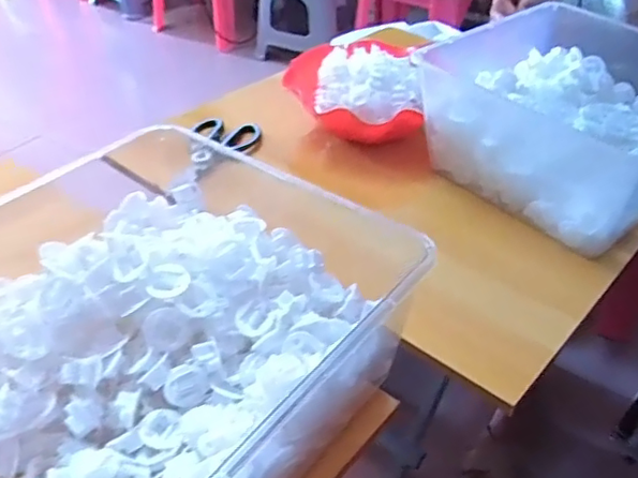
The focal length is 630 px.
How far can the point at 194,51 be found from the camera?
2518 mm

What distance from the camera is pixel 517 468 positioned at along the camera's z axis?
3.150 feet

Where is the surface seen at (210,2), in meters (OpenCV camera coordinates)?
(-0.379, -0.838, 2.333)

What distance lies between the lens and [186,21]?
8.114 ft

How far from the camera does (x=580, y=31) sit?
94.3 cm

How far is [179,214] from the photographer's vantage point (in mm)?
588

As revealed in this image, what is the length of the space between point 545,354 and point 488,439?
1.587ft

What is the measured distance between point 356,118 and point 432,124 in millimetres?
96

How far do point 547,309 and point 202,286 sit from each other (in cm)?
32.5

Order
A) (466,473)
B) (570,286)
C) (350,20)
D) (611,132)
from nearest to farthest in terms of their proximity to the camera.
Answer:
(570,286)
(611,132)
(466,473)
(350,20)

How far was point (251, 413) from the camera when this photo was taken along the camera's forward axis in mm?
438

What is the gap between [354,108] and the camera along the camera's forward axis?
0.797 meters

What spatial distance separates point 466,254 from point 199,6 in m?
2.041

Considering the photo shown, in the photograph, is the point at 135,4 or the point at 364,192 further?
the point at 135,4

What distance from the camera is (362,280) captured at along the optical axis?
0.686 m

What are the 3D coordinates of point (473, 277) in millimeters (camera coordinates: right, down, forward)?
(154, 38, 613)

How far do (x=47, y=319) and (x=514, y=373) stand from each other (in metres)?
0.379

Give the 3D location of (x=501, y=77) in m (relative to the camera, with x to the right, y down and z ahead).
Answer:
(0.238, -0.209, 0.810)

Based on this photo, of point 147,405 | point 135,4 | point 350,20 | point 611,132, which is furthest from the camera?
point 135,4

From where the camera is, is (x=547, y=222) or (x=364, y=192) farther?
(x=364, y=192)

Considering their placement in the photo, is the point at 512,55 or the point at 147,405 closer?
the point at 147,405

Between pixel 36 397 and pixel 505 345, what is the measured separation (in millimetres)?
382

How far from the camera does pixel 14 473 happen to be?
439mm
